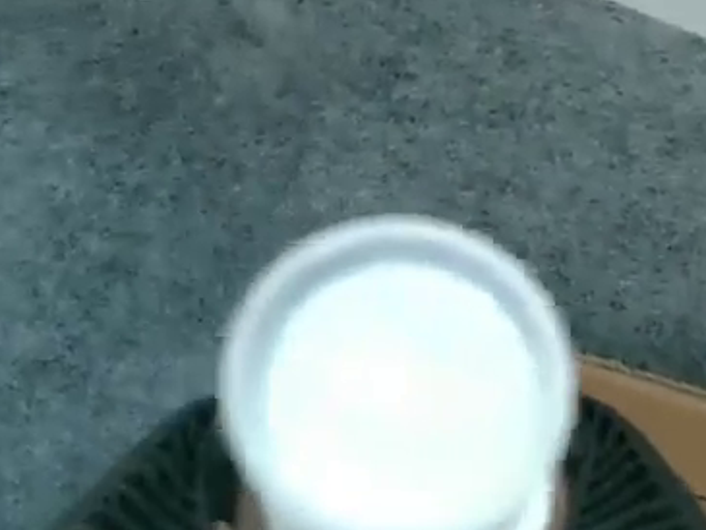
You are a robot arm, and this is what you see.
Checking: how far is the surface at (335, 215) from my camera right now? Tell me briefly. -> Looks like 0.224 m.
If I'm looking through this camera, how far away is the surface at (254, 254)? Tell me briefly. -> Looks like 0.219 m.
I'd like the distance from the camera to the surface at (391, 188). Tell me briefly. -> Close to 0.229 m.
